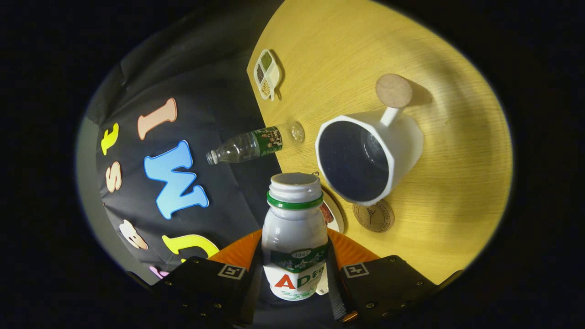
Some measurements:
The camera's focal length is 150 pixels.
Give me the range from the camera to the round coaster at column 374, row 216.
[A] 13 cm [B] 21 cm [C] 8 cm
B
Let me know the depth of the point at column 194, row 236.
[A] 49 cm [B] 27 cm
A
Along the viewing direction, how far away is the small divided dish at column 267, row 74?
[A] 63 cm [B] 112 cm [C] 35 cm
C
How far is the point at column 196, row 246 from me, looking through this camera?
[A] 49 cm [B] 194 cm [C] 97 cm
A
